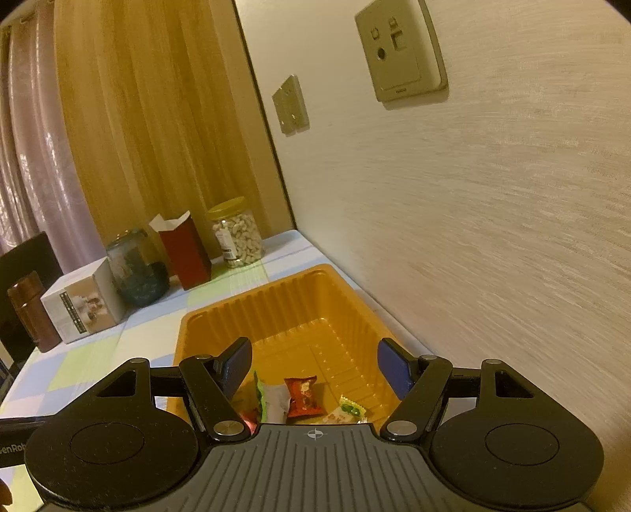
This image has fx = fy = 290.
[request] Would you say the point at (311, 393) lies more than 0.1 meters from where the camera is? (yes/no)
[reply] yes
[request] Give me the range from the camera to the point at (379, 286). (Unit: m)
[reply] 0.384
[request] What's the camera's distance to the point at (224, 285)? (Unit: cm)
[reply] 59.0
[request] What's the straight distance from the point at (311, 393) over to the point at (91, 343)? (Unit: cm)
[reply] 54.7
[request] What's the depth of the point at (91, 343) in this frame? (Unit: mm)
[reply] 508
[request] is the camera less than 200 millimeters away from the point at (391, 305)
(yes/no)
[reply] no
